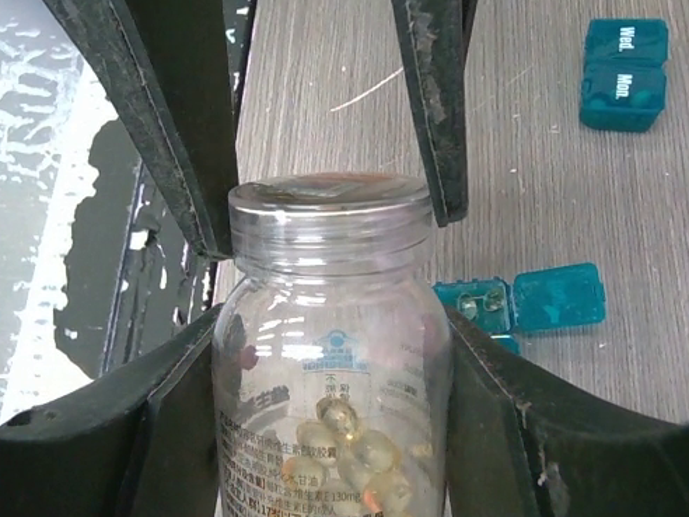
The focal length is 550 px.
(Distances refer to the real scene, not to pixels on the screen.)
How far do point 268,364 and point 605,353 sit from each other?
22.6cm

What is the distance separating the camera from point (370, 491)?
0.10 meters

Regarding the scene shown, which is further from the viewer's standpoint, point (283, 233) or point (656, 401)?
point (656, 401)

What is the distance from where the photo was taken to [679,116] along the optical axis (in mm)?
295

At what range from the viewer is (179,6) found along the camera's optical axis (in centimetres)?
9.6

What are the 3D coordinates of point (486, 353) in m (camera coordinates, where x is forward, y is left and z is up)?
(0.103, -0.027, -0.018)

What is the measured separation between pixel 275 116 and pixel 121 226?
0.12 meters

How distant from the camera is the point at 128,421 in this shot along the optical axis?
0.241ft

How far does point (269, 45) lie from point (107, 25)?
12.29 inches

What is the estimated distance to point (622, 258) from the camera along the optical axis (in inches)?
11.08

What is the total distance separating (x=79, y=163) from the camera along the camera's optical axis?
0.38 metres

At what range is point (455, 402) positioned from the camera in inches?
4.43

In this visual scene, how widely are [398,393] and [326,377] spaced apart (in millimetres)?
14

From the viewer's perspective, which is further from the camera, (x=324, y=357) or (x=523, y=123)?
(x=523, y=123)

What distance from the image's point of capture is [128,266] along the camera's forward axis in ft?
1.13

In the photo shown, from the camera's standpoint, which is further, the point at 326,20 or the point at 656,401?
the point at 326,20

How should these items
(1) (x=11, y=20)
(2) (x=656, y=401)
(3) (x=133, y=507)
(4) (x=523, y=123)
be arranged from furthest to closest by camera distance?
(1) (x=11, y=20)
(4) (x=523, y=123)
(2) (x=656, y=401)
(3) (x=133, y=507)

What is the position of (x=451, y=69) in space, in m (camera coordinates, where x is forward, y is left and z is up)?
(0.082, -0.016, 0.028)

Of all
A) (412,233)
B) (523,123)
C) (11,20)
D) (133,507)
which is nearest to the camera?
(133,507)

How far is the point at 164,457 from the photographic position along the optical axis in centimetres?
8.7

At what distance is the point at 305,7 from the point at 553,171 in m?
0.20

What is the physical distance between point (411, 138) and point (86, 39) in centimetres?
26.2

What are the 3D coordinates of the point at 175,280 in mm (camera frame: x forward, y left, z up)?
(336, 103, -14)
